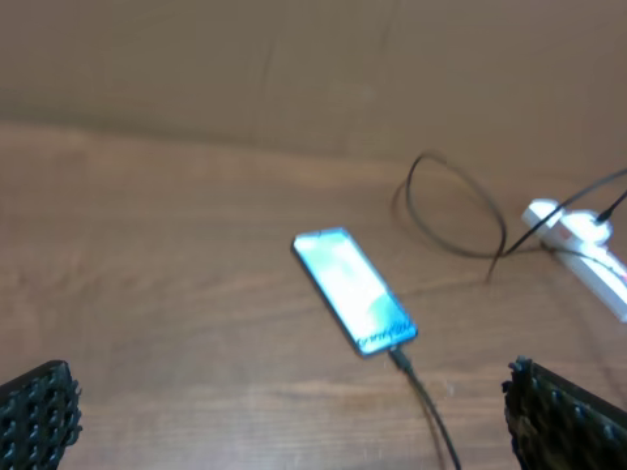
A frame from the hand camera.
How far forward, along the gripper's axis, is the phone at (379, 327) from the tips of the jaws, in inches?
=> Looks like 10.8 inches.
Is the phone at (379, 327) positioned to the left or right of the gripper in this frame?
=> My answer: right.
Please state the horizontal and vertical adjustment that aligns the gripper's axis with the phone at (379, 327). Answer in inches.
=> Move 3.9 inches to the right and 7.8 inches down.
